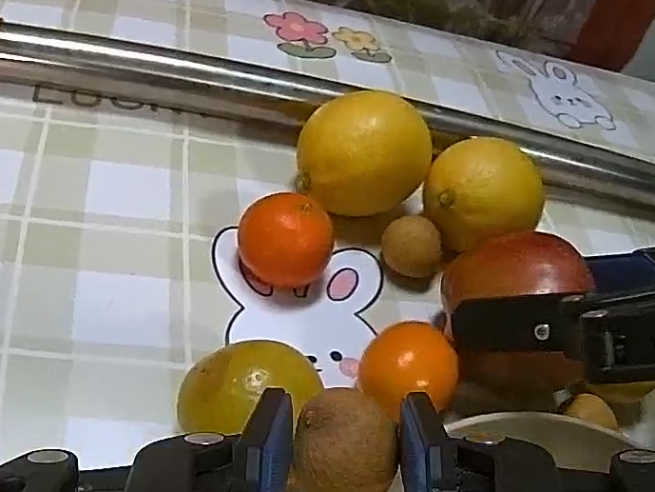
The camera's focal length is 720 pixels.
**Moving your eyes upward from the bottom of the picture, which do you hit first: the small brown round fruit at <410, 245> or the bright orange mandarin at <410, 357>?**
the bright orange mandarin

**Which is nearer to bumping into the bottom border of the picture: the bright orange mandarin at <410, 357> or the small brown round fruit at <410, 245>?**
the bright orange mandarin

